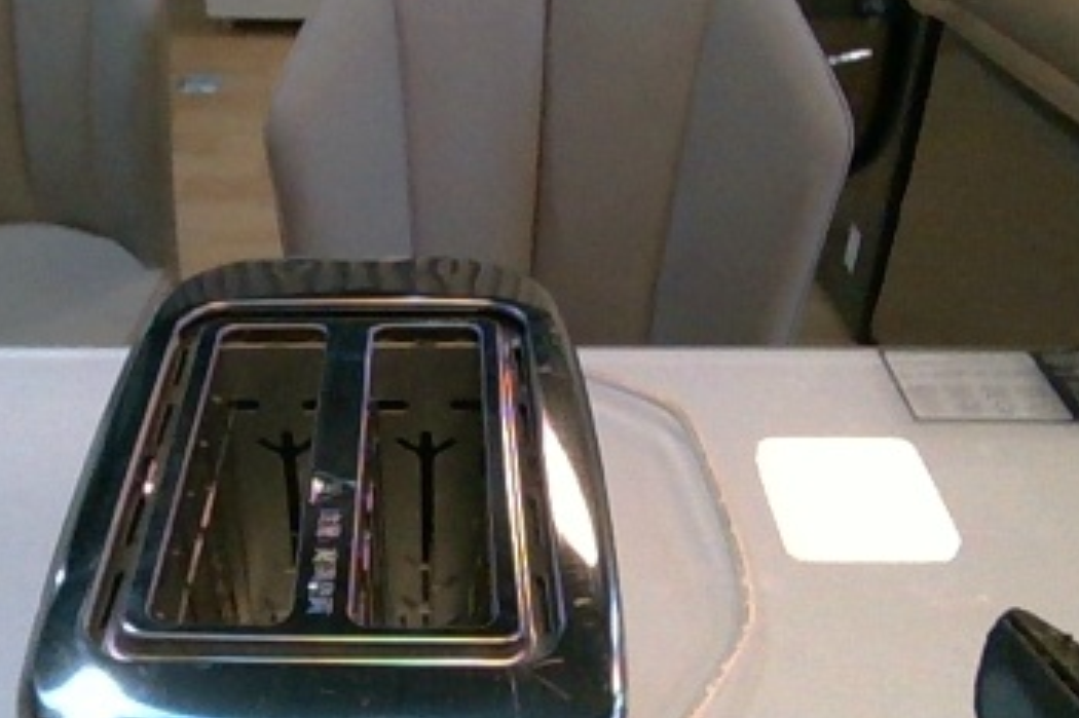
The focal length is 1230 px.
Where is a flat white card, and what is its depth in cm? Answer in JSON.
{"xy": [855, 497], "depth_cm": 65.0}
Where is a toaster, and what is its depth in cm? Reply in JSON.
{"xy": [325, 670], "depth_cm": 29.4}
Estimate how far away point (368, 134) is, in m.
1.101
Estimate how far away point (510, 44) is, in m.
1.120
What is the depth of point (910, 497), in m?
0.650
